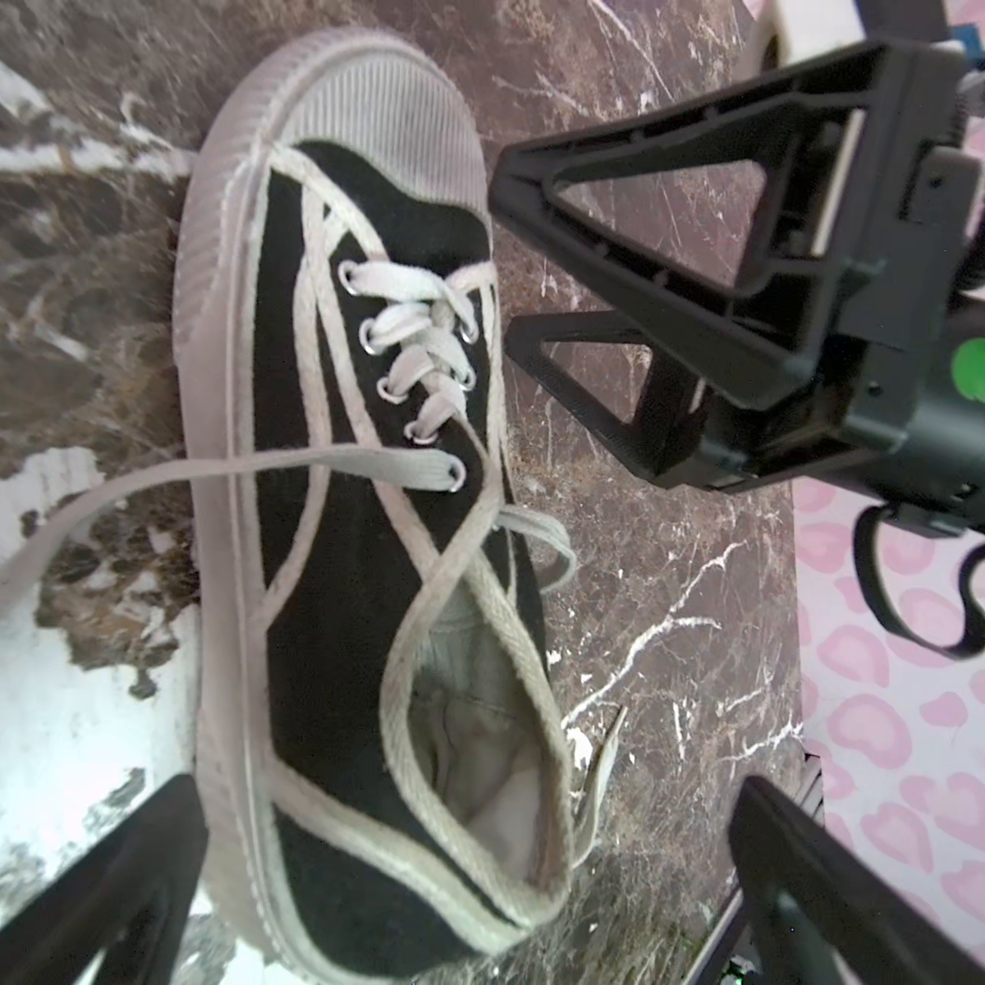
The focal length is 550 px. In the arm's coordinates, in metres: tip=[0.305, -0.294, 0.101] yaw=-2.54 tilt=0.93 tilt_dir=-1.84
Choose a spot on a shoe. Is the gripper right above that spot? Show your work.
Shoe: pixel (397, 839)
Going straight down, the gripper lands at: (352, 761)
Error right in the image ≈ 0.007 m
Error up in the image ≈ -0.015 m
Image right, in the arm's axes = (cos(yaw), sin(yaw)) = (cos(-2.54), sin(-2.54)) = (-0.824, -0.566)
Image up, in the arm's axes = (-sin(yaw), cos(yaw)) = (0.566, -0.824)
Move = error right * image right + error up * image up = 0.007 * (-0.824, -0.566) + (-0.015) * (0.566, -0.824) = (-0.014, 0.008) m
New position = tip + move = (0.305, -0.294) + (-0.014, 0.008) = (0.291, -0.286) m
Length of the move = sqrt((-0.014)^2 + 0.008^2) = 0.016 m
Lined up (within 0.02 m)? 0.016 < 0.02, so yes
